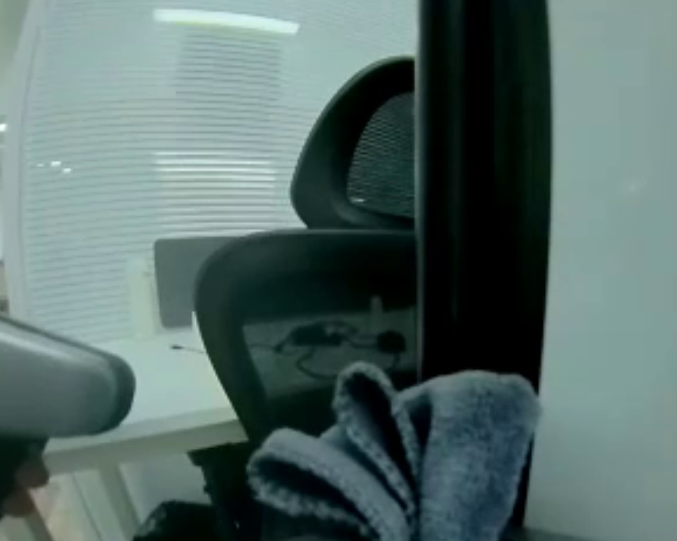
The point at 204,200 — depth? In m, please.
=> 1.044m.
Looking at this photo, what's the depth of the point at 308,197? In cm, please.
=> 34.0cm.
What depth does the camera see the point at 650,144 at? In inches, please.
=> 2.6in.
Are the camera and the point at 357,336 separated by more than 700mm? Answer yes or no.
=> No.
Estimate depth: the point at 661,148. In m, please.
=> 0.063m.
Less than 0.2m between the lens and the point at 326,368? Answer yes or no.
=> No.
